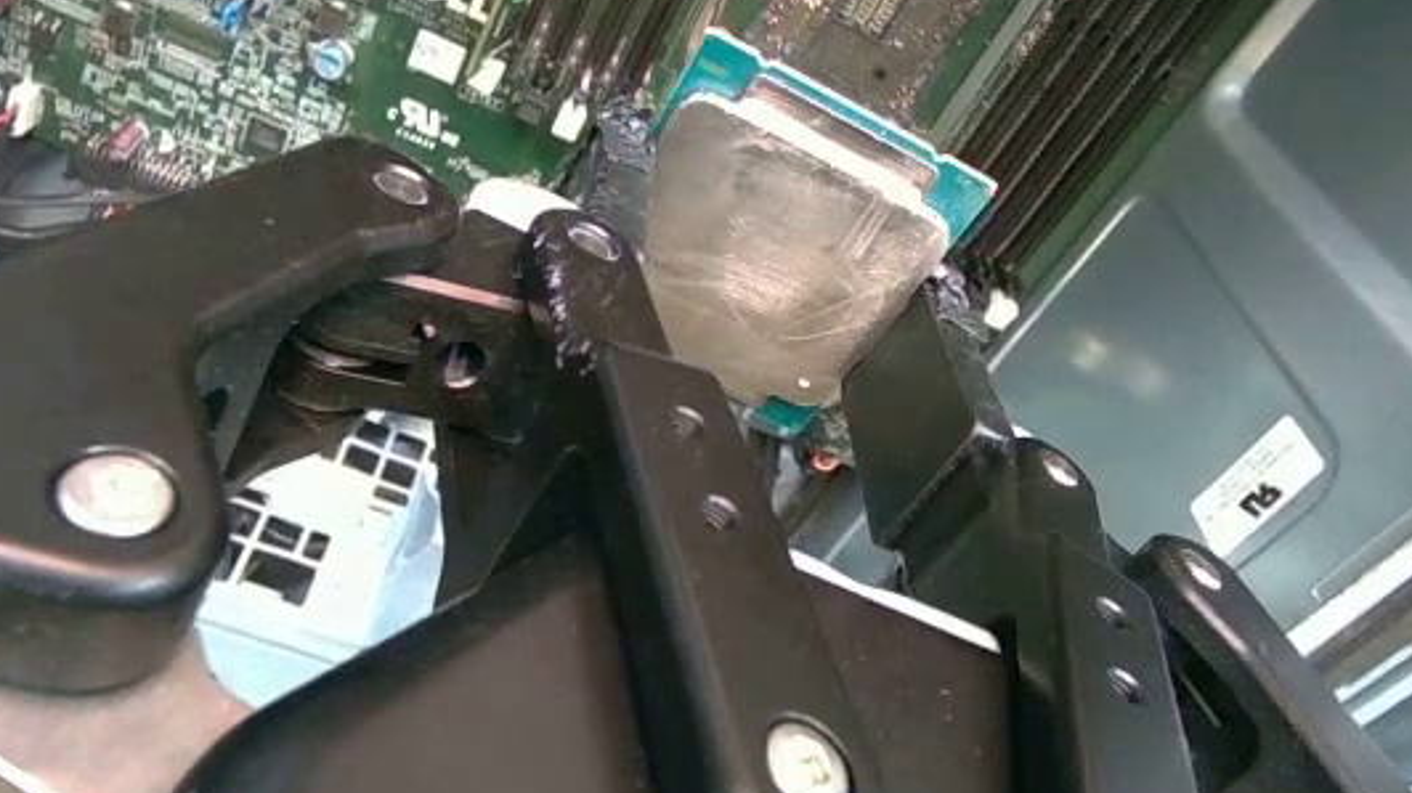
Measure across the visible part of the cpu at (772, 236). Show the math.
True size ≈ 4.1 cm
Opposite edges: (651, 167), (900, 309)
Size in pixels = sqrt((900 - 651)^2 + (309 - 167)^2) = 287 px
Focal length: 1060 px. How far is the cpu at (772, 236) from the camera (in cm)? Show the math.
Depth = focal length * true size / size in pixels = 1060 * 4.1 / 287 = 15.1 cm
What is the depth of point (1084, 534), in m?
0.11
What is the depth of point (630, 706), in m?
0.07
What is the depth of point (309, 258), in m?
0.09
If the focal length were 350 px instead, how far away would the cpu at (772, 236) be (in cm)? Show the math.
Depth = focal length * true size / size in pixels = 350 * 4.1 / 287 = 5.0 cm
